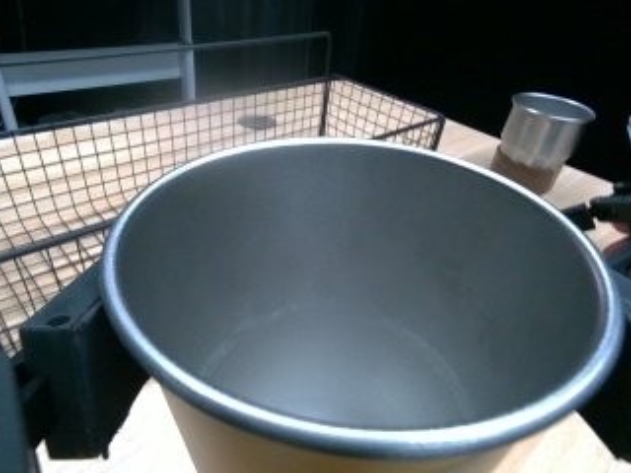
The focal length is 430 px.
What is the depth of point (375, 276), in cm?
12.0
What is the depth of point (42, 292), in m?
0.267
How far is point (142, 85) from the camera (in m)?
2.151
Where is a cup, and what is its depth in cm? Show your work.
Pixel: (547, 123)
Edges: (507, 120), (571, 154)
Apparent size = √((571 − 507)² + (154 − 120)²) = 72 px
Real size ≈ 6.9 cm
Depth = focal length × real size ÷ apparent size = 430 × 6.9 ÷ 72 = 41.2 cm
